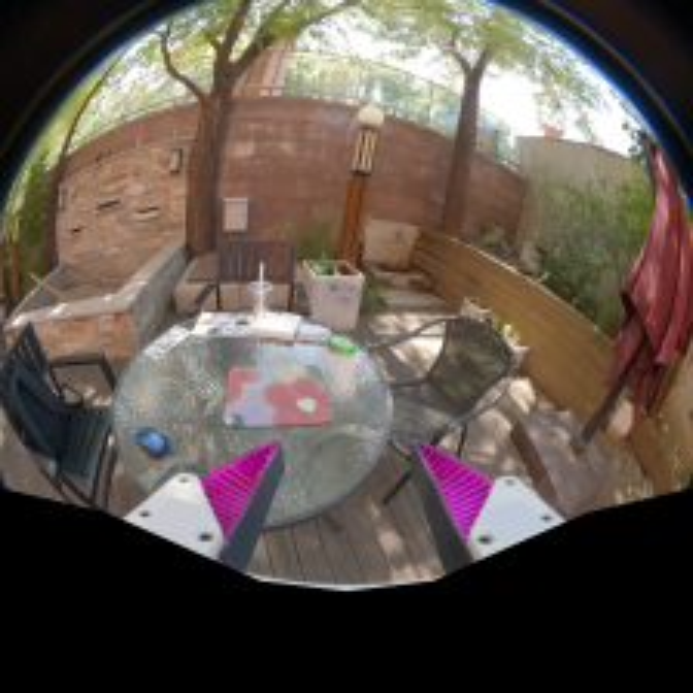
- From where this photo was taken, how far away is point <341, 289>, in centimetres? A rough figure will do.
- It's about 215 centimetres away.
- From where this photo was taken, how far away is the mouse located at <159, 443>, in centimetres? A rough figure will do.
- It's about 43 centimetres away.
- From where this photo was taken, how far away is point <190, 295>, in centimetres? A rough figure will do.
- It's about 218 centimetres away.
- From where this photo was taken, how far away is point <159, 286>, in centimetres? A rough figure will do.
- It's about 202 centimetres away.
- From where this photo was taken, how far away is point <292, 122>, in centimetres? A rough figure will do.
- It's about 252 centimetres away.
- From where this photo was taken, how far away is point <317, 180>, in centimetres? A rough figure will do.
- It's about 312 centimetres away.
